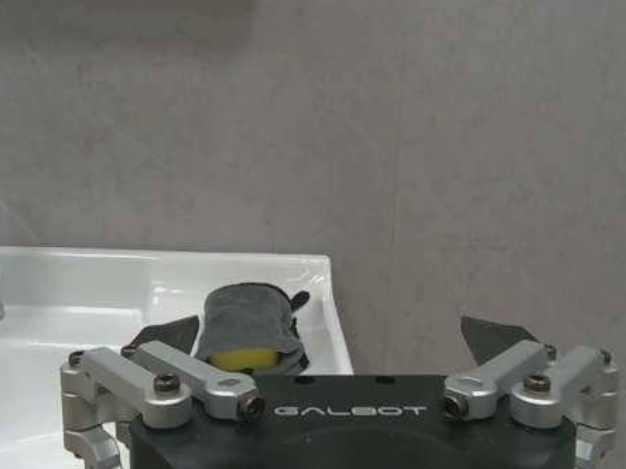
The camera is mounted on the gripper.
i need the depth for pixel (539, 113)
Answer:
69.8 centimetres.
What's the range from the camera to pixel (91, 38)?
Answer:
63.3 centimetres.
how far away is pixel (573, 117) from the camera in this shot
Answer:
70.3 centimetres.
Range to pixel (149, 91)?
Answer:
65.3 centimetres.
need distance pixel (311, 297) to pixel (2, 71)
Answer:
45.5 centimetres.
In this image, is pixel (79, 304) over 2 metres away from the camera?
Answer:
No.
